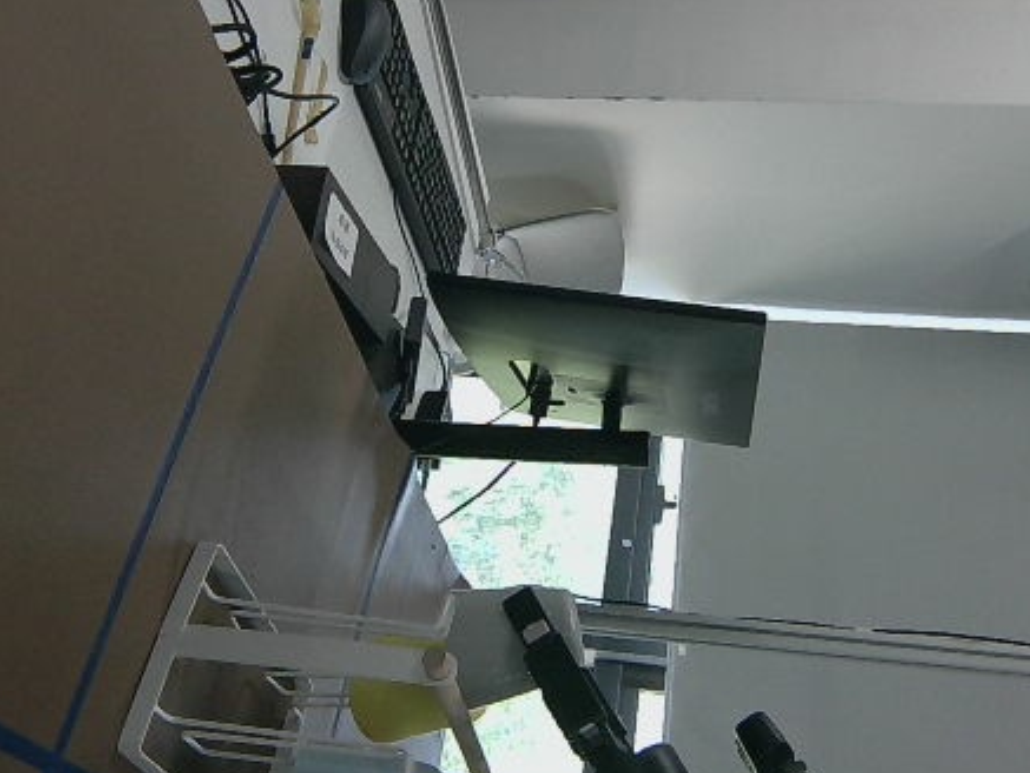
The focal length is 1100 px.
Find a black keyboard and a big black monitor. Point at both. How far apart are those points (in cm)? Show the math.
Black keyboard: pixel (394, 102), depth ≈ 126.3 cm
Big black monitor: pixel (625, 366), depth ≈ 113.8 cm
Offset in the image plane ≈ 39.3 cm
Depth offset = 126.3 − 113.8 = 12.5 cm
Total distance = √(offset in the image plane² + depth offset²) = √(39.3² + 12.5²) = 41.2 cm
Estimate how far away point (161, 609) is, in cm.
64.4
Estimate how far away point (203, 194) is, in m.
0.669
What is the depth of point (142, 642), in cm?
62.5
